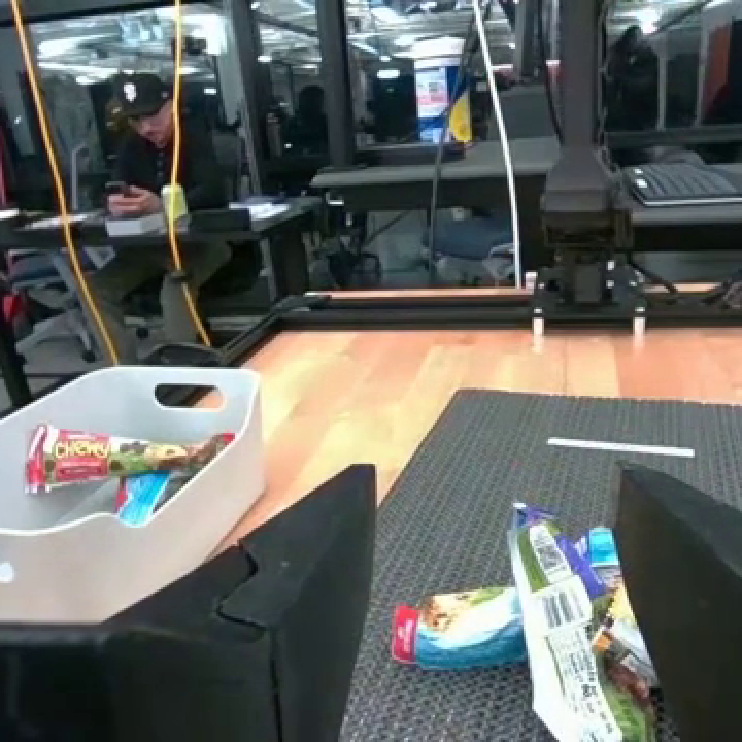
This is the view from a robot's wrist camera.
how much left or right till im lined up with the thin white stick at (x=675, y=452)
(Unit: cm) Return JSON. Use signs: + is right.
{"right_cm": 17.0}
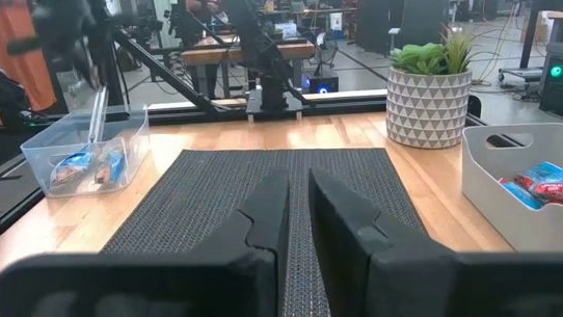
how much left or right till im lined up with the pale grey opaque bin at (x=555, y=228)
(Unit: cm) Return JSON. Count right as positive.
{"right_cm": 22.6}
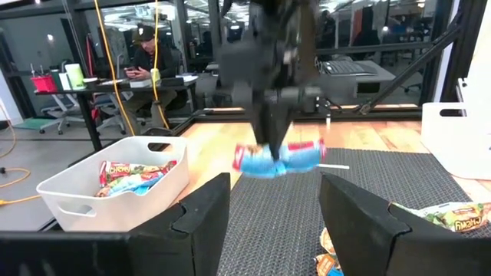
how much left or right till im lined up with the thin white stick at (x=343, y=167)
(Unit: cm) Return JSON. Use signs: + is right.
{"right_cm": 17.4}
